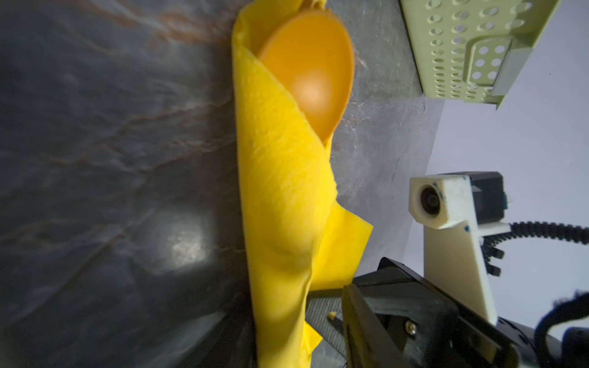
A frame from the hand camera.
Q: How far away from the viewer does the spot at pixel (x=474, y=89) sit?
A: Maybe 9.0 inches.
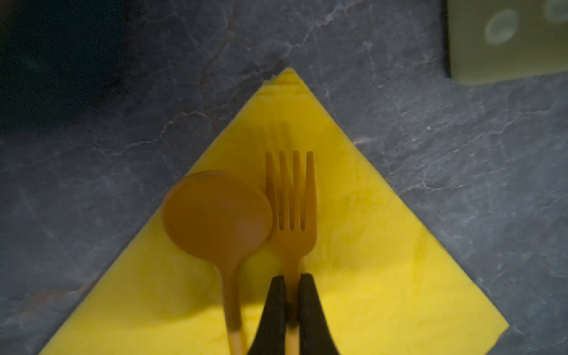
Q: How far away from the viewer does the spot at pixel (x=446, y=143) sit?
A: Maybe 3.9 inches.
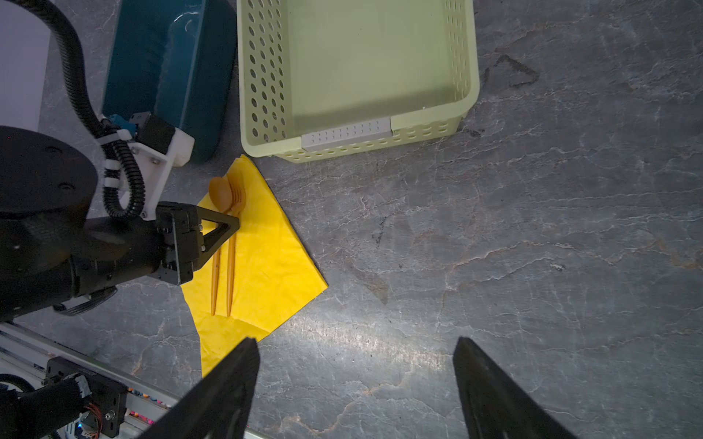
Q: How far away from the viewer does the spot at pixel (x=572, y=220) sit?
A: Maybe 8.7 inches.
